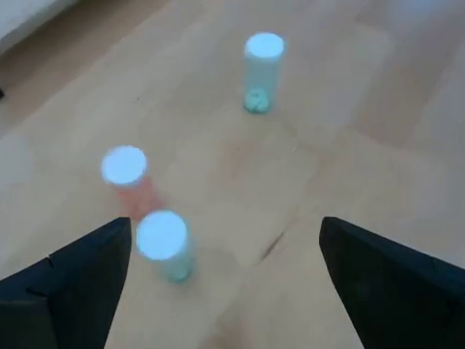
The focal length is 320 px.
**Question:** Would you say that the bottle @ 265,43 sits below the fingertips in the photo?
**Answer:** no

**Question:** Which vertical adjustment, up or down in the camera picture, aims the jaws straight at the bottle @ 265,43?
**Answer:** up

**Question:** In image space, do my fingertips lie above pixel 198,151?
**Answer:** no

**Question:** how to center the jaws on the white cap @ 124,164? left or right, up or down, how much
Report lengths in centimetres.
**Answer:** left: 5.1 cm, up: 0.0 cm

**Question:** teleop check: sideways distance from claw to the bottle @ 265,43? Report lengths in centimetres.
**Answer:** right: 4.0 cm

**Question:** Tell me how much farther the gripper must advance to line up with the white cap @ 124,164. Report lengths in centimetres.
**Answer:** about 8.1 cm

